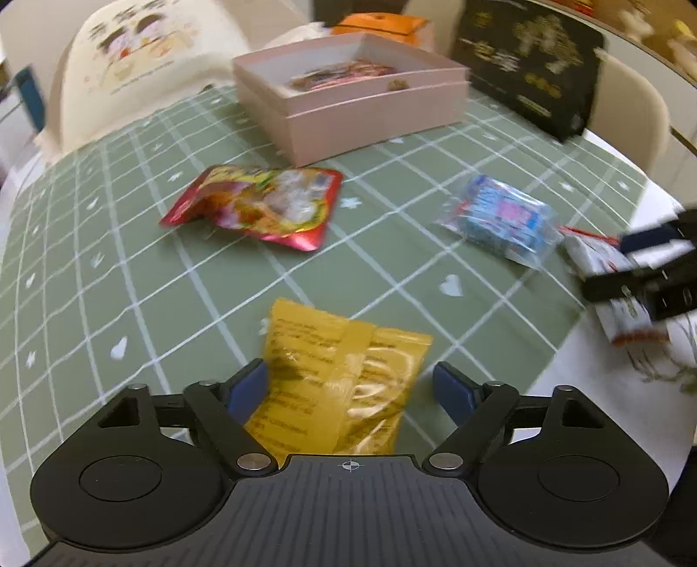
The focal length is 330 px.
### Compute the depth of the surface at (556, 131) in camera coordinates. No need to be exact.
~29 cm

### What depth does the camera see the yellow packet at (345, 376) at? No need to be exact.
~14 cm

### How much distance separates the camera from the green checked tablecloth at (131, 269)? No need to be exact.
~20 cm

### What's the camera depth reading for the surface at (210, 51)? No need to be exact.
~36 cm

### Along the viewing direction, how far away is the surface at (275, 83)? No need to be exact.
~34 cm

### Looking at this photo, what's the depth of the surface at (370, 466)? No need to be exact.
~6 cm

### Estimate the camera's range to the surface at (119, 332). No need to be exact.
~17 cm

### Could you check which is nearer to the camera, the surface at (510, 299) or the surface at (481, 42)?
the surface at (510, 299)

